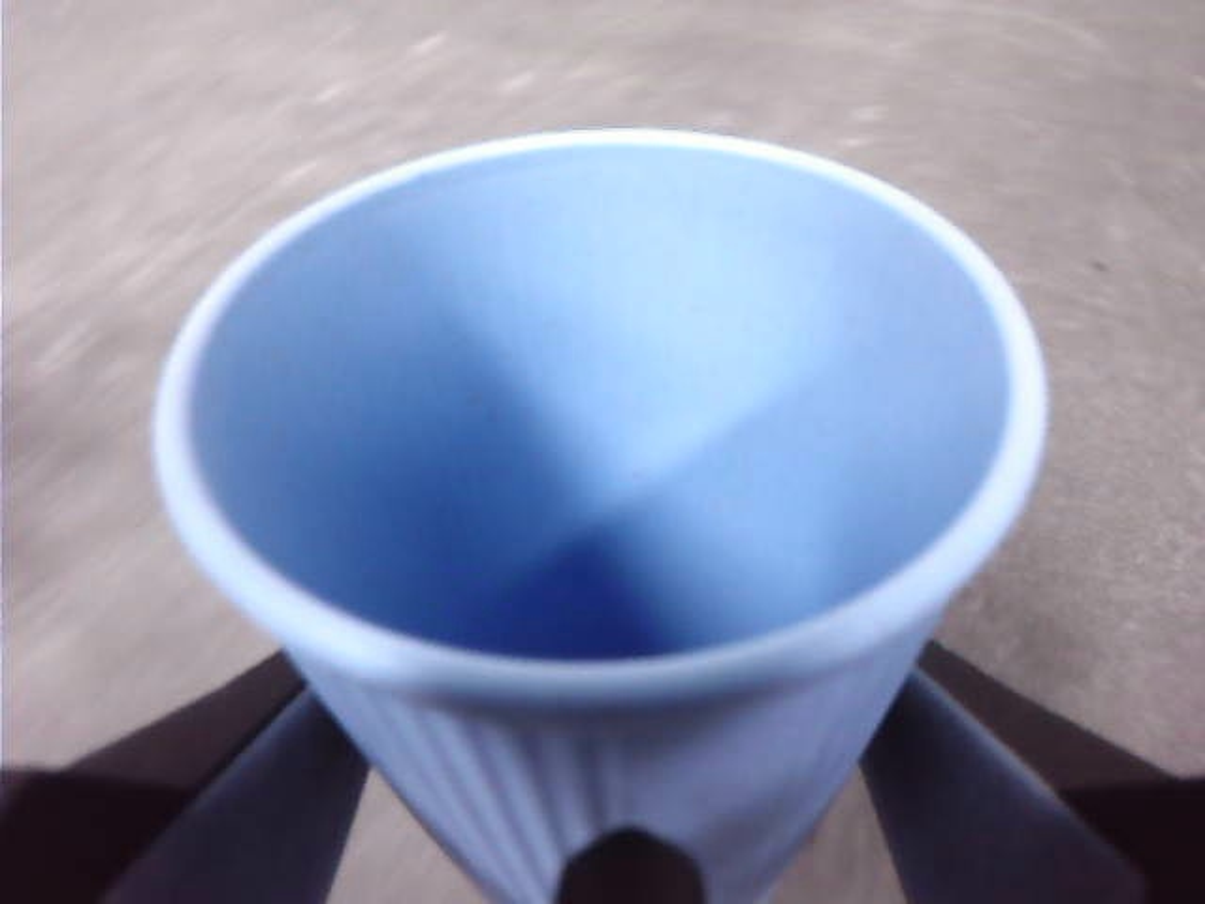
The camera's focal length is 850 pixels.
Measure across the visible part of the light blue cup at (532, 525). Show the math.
Real size ~ 7.7 cm
Opposite edges: (377, 763), (777, 150)
Size in pixels = sqrt((777 - 377)**2 + (763 - 150)**2) = 732 px
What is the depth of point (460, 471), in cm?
12.0
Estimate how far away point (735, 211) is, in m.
0.102
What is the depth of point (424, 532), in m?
0.118
